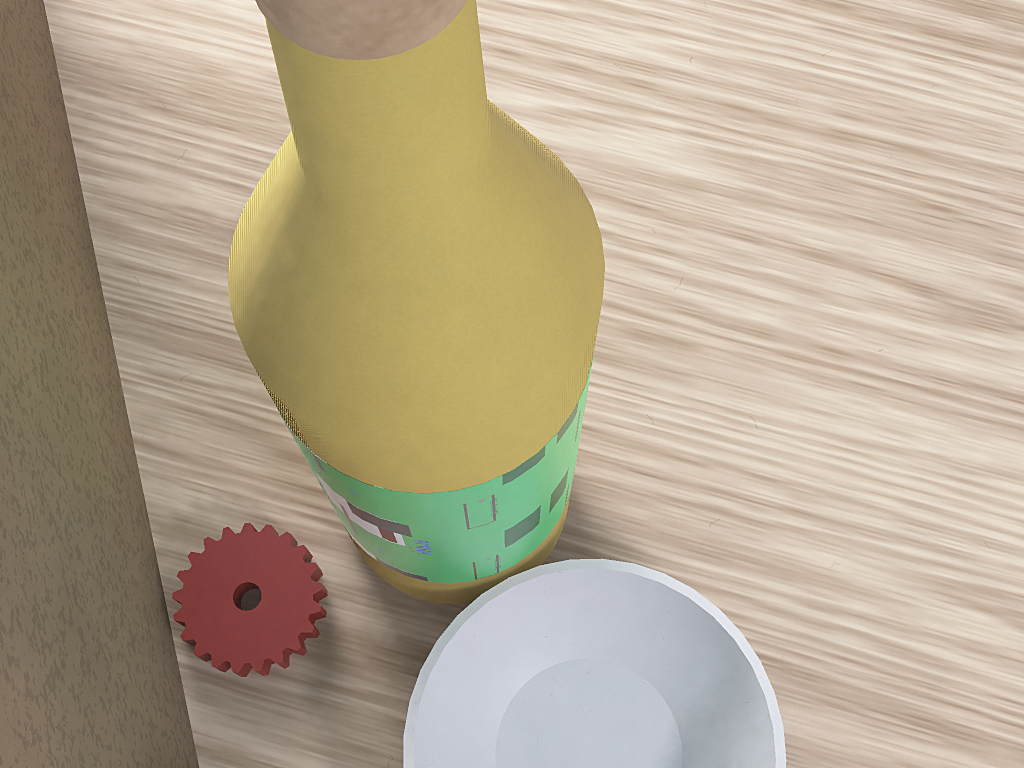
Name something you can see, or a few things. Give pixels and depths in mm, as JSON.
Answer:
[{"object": "gear", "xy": [226, 589], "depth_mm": 416}]

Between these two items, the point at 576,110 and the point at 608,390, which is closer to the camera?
the point at 608,390

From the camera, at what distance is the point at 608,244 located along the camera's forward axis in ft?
1.537

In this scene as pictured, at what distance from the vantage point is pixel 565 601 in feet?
1.340

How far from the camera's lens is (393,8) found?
0.514ft

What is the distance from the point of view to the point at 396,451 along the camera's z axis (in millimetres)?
254

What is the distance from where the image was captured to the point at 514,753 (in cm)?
40.8

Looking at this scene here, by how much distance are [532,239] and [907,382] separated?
25.9 centimetres

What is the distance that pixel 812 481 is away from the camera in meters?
0.440

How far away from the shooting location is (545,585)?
0.402m

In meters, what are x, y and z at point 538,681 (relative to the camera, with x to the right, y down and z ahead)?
(0.008, 0.094, 0.415)

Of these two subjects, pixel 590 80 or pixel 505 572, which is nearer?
pixel 505 572

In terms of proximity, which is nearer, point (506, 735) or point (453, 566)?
point (453, 566)

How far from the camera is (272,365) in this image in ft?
0.821

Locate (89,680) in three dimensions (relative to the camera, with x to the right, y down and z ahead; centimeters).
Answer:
(-10.3, 7.2, 31.9)

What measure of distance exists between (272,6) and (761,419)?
0.314 meters

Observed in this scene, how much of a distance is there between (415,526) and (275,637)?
0.116 m

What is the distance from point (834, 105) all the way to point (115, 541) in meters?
0.298
